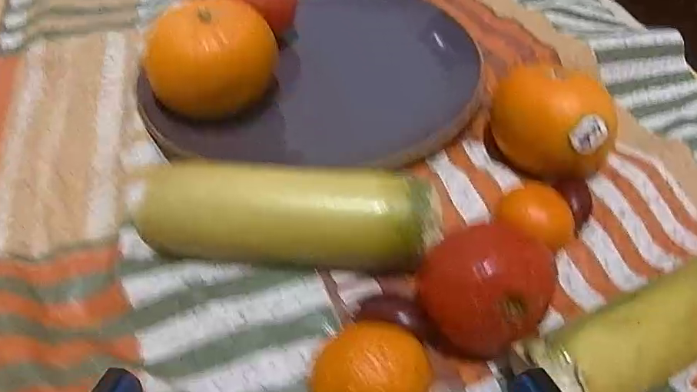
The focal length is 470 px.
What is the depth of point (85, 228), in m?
0.201
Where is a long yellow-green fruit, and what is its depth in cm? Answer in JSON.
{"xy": [358, 220], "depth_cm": 16.6}
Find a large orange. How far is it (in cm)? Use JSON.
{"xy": [550, 115], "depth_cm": 18.2}
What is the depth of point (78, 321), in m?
0.172
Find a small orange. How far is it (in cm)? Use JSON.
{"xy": [371, 376], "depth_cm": 12.6}
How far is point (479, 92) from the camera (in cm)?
22.9
